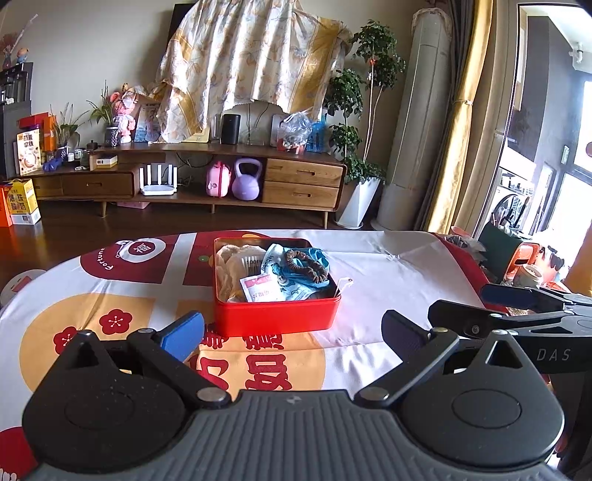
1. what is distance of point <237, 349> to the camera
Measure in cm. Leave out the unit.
35.0
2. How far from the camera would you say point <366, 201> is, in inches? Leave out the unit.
75.1
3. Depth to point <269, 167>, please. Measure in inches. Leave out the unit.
64.2
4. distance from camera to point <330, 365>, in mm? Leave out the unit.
347
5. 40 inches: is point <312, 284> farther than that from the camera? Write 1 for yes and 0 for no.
0
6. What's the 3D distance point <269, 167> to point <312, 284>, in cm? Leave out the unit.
134.7
